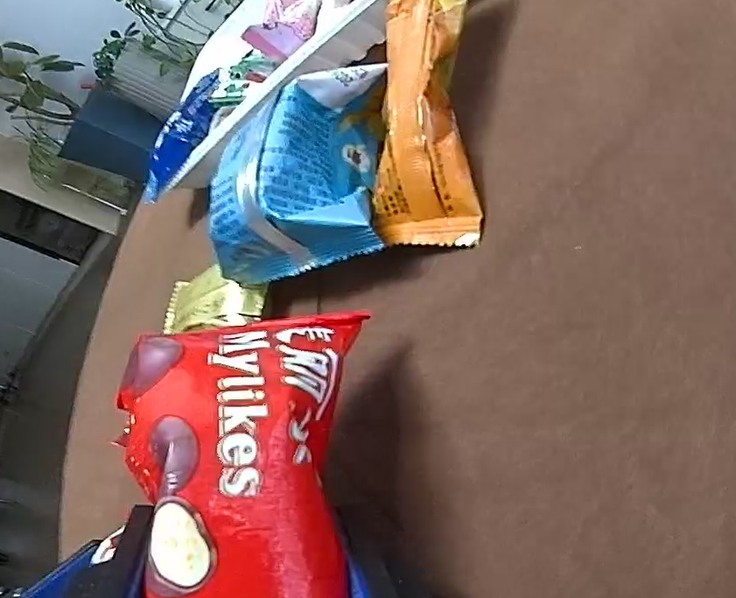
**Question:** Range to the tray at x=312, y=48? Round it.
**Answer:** Around 24 centimetres.

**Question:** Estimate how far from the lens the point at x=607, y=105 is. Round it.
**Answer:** Around 14 centimetres.

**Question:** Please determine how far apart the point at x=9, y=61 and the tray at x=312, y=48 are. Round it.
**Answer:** Around 266 centimetres.

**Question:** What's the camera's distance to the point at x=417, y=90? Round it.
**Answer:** Around 16 centimetres.

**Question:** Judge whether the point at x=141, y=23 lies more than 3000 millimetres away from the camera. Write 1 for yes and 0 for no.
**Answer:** 0

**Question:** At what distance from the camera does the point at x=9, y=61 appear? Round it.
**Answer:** Around 203 centimetres.

